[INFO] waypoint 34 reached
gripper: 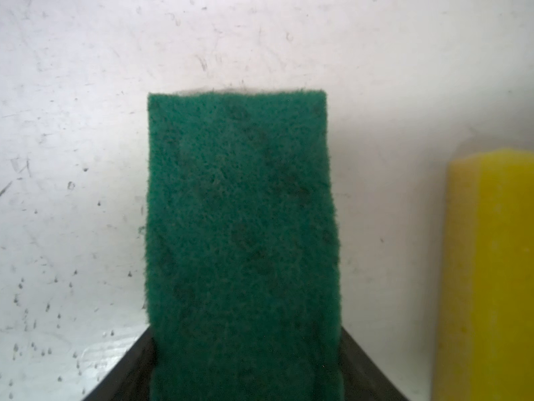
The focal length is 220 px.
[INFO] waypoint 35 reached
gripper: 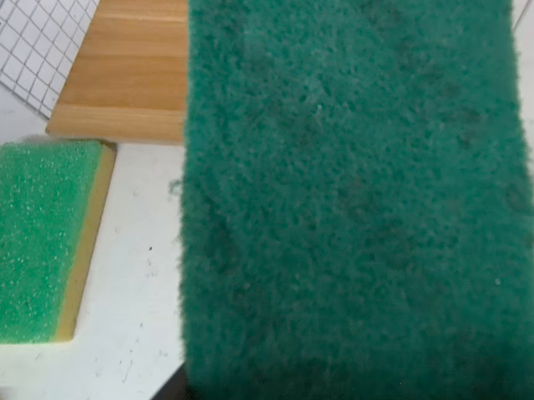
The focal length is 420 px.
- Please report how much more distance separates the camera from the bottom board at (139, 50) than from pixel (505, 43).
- Relative to the camera, the bottom board at (139, 50) is deeper than pixel (505, 43) by 26.9 centimeters.
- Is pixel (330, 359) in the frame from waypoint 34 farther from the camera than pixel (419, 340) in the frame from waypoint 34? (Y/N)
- N
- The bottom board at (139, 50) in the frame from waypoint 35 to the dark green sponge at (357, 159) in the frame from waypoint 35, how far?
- From the bottom board at (139, 50) in the frame from waypoint 35 to the dark green sponge at (357, 159) in the frame from waypoint 35 it is 30.1 centimeters.
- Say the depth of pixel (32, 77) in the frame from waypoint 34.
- By my estimate, pixel (32, 77) in the frame from waypoint 34 is 9.6 centimeters from the camera.
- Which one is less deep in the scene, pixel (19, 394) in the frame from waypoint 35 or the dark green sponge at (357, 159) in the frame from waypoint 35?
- Between pixel (19, 394) in the frame from waypoint 35 and the dark green sponge at (357, 159) in the frame from waypoint 35, the one closer to the camera is the dark green sponge at (357, 159) in the frame from waypoint 35.
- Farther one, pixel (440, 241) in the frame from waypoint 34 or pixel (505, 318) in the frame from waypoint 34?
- Between pixel (440, 241) in the frame from waypoint 34 and pixel (505, 318) in the frame from waypoint 34, the greater distance from the camera belongs to pixel (440, 241) in the frame from waypoint 34.
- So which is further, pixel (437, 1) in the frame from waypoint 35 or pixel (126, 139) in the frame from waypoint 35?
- Of pixel (437, 1) in the frame from waypoint 35 and pixel (126, 139) in the frame from waypoint 35, the camera is farther from pixel (126, 139) in the frame from waypoint 35.
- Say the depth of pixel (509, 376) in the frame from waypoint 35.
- The distance between the camera and pixel (509, 376) in the frame from waypoint 35 comes out to 7.2 centimeters.
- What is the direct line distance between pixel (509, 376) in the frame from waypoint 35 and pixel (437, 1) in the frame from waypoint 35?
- Between pixel (509, 376) in the frame from waypoint 35 and pixel (437, 1) in the frame from waypoint 35, the distance is 6.7 centimeters.
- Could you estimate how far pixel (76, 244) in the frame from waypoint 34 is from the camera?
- The distance from the camera to pixel (76, 244) in the frame from waypoint 34 is 9.4 centimeters.
